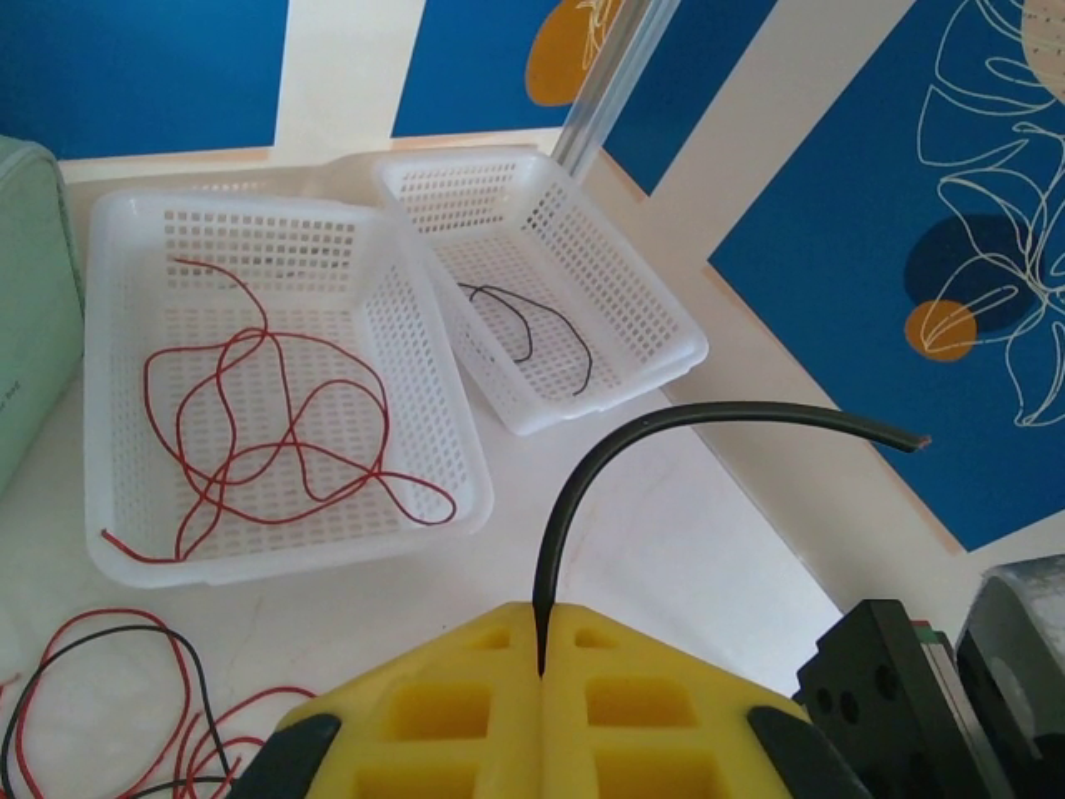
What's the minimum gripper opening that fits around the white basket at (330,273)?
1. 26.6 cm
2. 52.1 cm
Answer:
1
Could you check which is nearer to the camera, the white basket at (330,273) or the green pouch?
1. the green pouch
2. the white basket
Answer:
1
